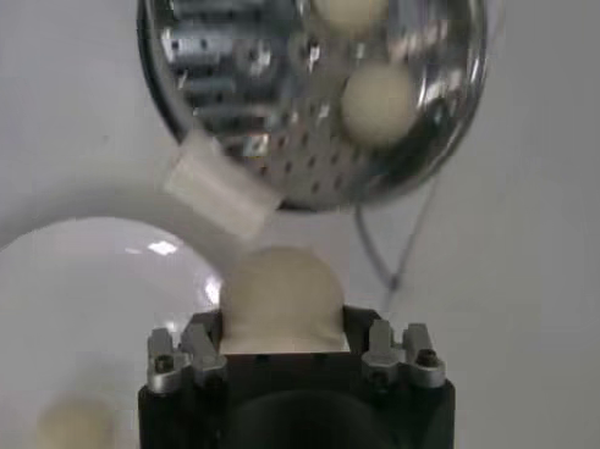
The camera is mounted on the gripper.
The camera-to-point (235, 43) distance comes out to 353 mm.
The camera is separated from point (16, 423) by 403 mm.
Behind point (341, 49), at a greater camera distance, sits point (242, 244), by 120 mm.
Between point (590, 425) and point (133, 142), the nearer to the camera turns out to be point (590, 425).
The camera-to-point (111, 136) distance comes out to 448 mm.
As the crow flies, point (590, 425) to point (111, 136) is 541 mm.
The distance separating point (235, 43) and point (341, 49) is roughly 105 mm.
